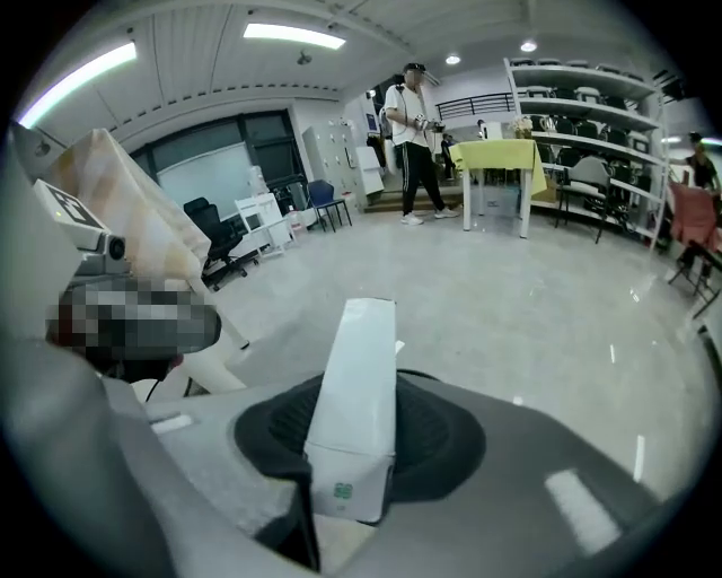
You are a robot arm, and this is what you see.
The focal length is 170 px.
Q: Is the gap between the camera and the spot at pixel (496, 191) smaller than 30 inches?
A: no
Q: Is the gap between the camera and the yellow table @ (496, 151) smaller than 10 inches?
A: no
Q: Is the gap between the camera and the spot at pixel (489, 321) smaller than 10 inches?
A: no
